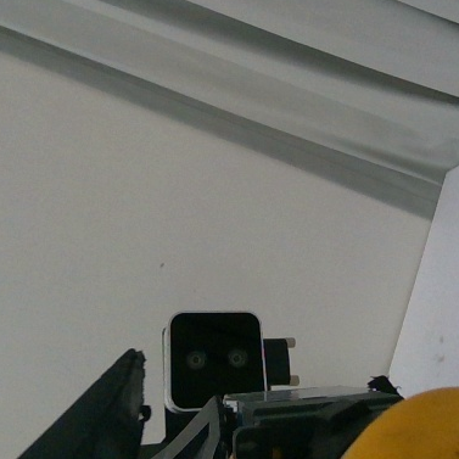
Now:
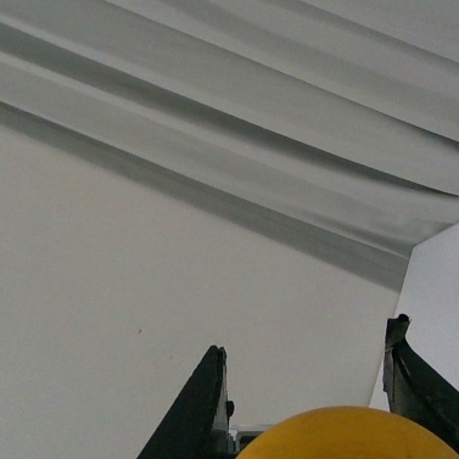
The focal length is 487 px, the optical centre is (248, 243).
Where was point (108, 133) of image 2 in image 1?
[118, 56]
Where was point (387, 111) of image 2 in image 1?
[426, 6]
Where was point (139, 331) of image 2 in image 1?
[160, 266]
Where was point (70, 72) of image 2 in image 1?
out of view
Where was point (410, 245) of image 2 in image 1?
[444, 170]
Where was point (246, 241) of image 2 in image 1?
[268, 170]
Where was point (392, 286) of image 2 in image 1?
[424, 214]
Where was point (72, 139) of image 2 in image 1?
[80, 66]
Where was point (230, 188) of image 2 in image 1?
[249, 112]
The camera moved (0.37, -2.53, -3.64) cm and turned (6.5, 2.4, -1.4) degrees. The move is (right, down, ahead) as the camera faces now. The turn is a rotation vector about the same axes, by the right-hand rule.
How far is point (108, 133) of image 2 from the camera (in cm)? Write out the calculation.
Match in image 1: (118, 56)
Lens distortion: small
Without the rotation = (118, 56) rotated by (-6.5, -2.4, 1.4) degrees = (105, 112)
Disparity in y = 112 - 133 = -21 px
Pixels from centre = 112 - 243 = -131 px
Depth = (focal length * move down - pixels from centre * move ahead) / disparity = (487 * (-2.53) - (-131) * (-3.64)) / (-21) = (-1232.11 - 476.84) / (-21) = -1708.95 / (-21) = 81.4 cm
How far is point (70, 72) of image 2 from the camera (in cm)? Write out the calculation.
Match in image 1: out of view, so can't triangulate
Depth ~ 65.5 cm
